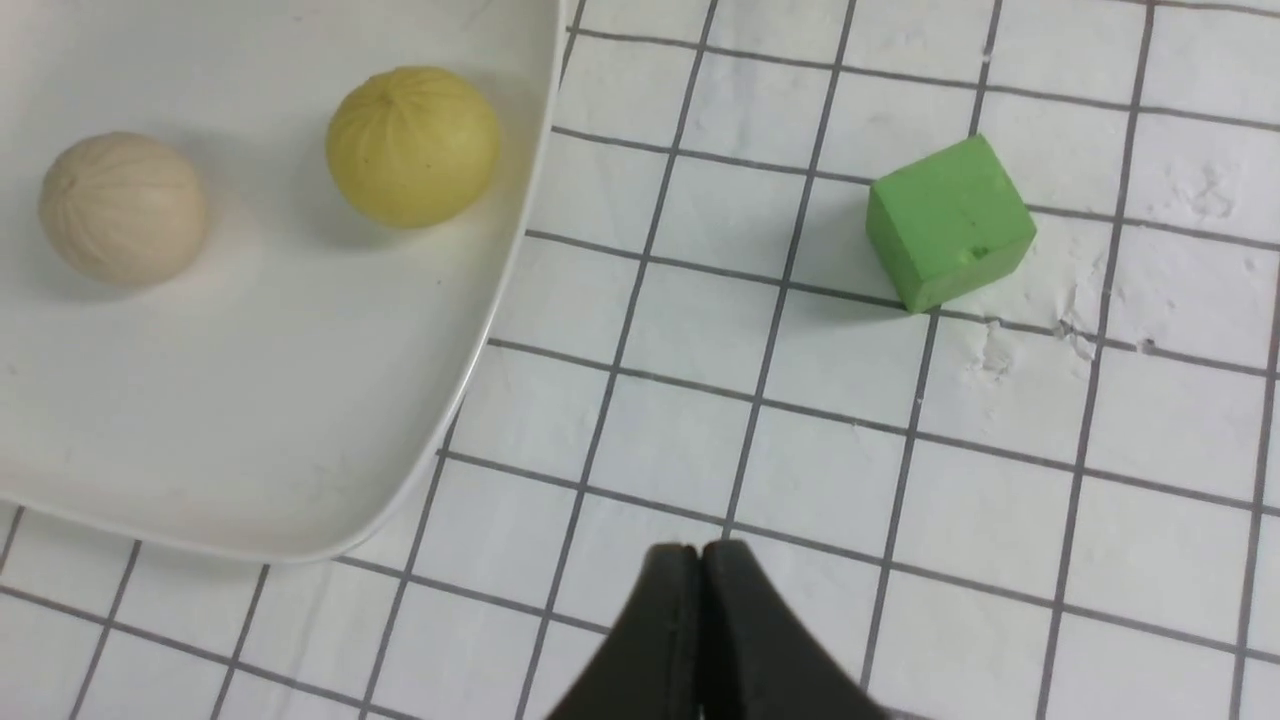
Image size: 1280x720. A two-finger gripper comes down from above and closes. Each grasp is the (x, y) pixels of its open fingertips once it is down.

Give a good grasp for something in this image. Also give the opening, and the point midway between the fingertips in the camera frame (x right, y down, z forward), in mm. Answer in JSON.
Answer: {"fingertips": [[890, 161], [998, 333]], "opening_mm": 66, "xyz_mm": [88, -41, 284]}

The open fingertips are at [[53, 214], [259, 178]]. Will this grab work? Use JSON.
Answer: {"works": true}

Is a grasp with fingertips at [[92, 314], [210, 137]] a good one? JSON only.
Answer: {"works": true}

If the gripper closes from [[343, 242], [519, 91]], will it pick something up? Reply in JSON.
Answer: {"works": true}

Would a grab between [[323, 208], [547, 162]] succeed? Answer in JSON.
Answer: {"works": true}

